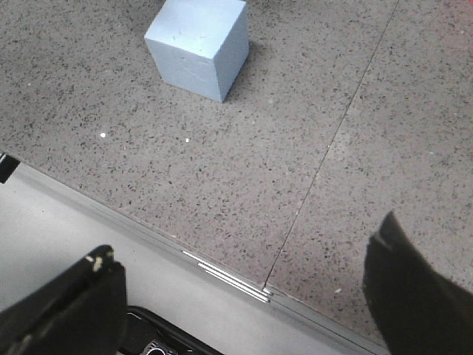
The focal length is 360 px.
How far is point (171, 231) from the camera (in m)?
0.277
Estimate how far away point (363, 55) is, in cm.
32.8
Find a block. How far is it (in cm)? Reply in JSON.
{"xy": [196, 38], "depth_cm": 27.2}
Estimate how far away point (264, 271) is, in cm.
26.2
